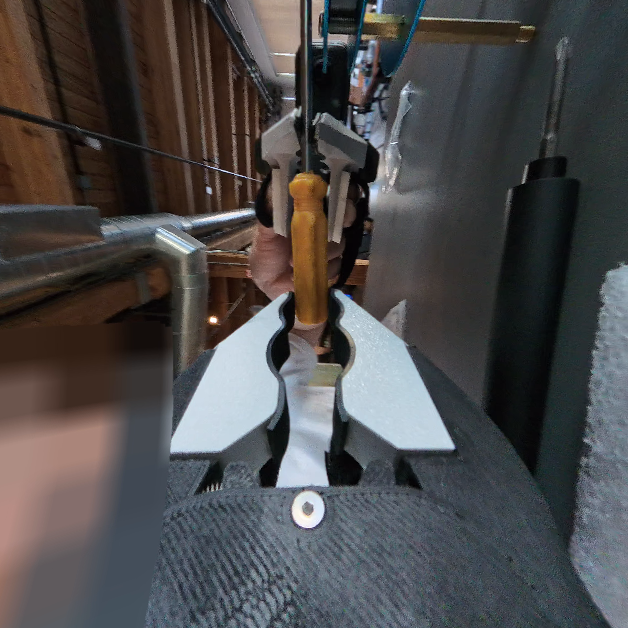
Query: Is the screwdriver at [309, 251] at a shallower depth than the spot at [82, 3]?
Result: Yes
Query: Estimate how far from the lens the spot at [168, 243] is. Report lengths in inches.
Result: 101.6 inches from the camera.
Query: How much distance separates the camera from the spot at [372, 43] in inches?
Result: It's about 115.5 inches away.
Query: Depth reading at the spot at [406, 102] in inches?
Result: Its depth is about 9.5 inches.
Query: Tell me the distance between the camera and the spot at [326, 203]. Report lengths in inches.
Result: 6.6 inches from the camera.
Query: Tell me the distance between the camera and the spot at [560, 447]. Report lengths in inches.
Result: I'd estimate 3.1 inches.
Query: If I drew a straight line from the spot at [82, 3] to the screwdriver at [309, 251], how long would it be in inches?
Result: That's roughly 161.3 inches.
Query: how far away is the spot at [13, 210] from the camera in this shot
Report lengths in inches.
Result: Approximately 54.2 inches.
